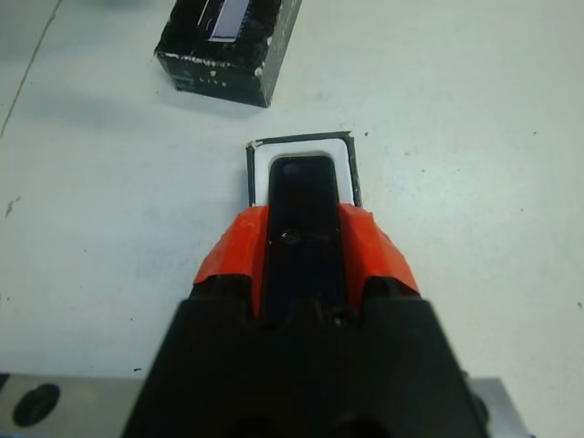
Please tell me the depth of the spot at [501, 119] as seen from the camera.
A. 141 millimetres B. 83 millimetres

A

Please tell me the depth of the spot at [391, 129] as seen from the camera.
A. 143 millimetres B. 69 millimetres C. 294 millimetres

A

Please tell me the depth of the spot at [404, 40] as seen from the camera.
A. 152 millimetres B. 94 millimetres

A

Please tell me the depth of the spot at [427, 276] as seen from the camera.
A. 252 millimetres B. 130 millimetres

B

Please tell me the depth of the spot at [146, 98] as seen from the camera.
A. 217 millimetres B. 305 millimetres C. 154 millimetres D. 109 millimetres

C

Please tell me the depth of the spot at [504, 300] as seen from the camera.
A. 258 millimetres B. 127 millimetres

B

